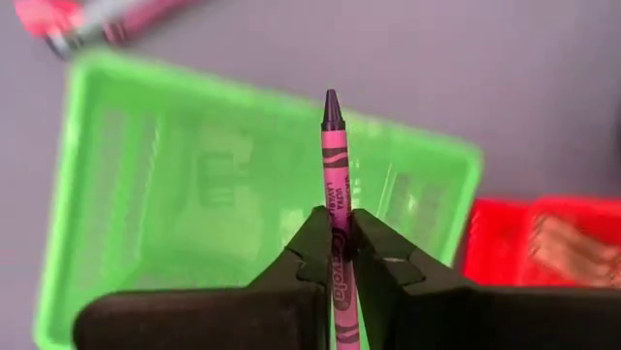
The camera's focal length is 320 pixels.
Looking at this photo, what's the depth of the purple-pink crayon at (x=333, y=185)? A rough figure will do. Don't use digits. Ten centimetres.
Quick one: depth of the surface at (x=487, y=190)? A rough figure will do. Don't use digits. Nineteen centimetres.
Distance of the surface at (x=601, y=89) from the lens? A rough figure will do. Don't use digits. Nineteen centimetres.
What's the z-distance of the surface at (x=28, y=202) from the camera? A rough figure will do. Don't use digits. Sixteen centimetres.
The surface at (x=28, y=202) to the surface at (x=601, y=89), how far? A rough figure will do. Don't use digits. Thirty-three centimetres.
